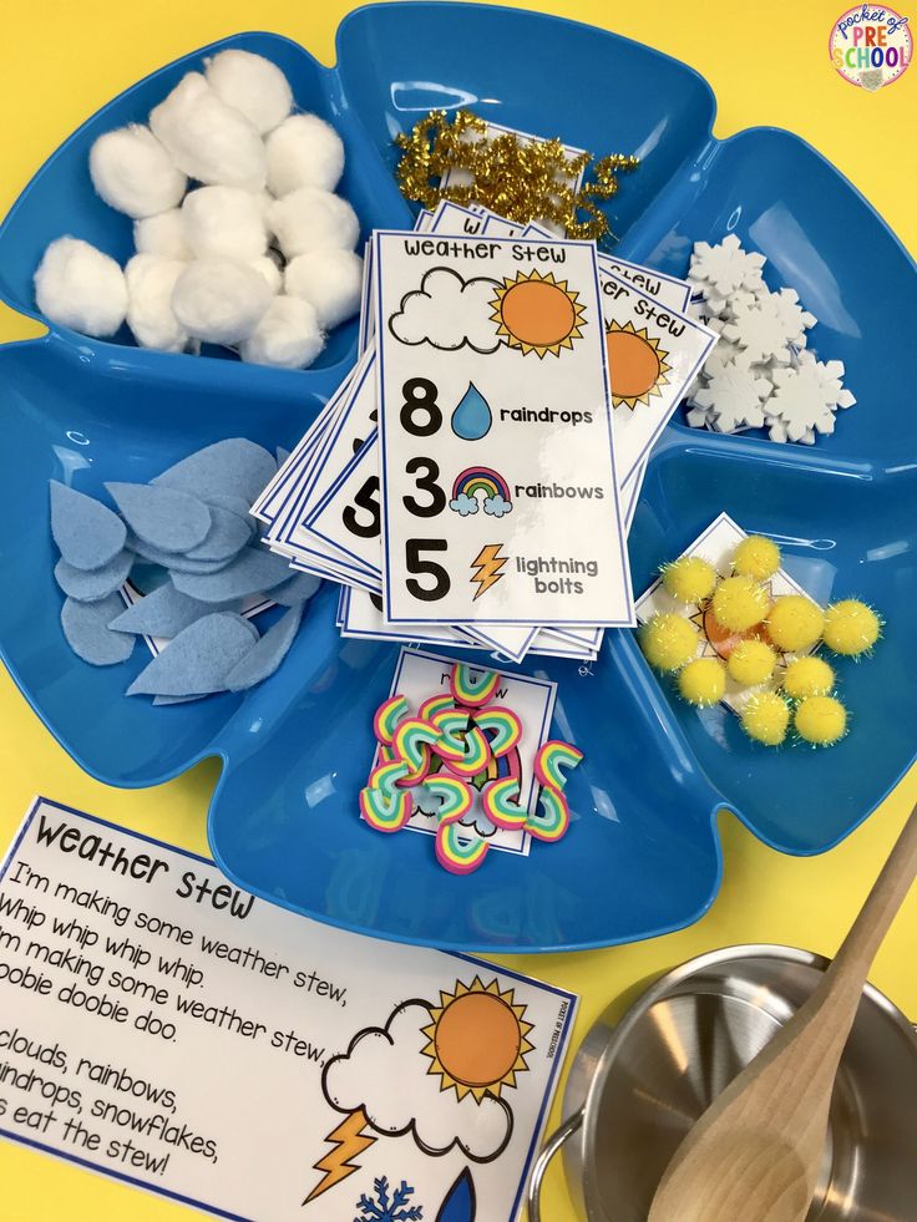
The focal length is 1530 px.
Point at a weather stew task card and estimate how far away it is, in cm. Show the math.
Position in the image: (497, 434)
Edge pixels: (471, 239), (520, 620)
Size in the image = sqrt((520 - 471)**2 + (620 - 239)**2) = 384 px
Physical size ~ 13.6 cm
Distance from the camera = focal length * physical size / size in the image = 1530 * 13.6 / 384 = 54.2 cm
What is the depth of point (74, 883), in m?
0.53
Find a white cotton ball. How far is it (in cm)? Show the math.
Position in the image: (209, 136)
Edge pixels: (167, 97), (262, 186)
Size in the image = sqrt((262 - 167)**2 + (186 - 97)**2) = 130 px
Physical size ~ 4.7 cm
Distance from the camera = focal length * physical size / size in the image = 1530 * 4.7 / 130 = 55.3 cm
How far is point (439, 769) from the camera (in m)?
0.55
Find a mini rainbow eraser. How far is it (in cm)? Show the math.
Position in the image: (385, 799)
Edge pixels: (384, 831), (388, 764)
Size in the image = sqrt((388 - 384)**2 + (831 - 764)**2) = 67 px
Physical size ~ 2.4 cm
Distance from the camera = focal length * physical size / size in the image = 1530 * 2.4 / 67 = 54.8 cm
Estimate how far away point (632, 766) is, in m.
0.55
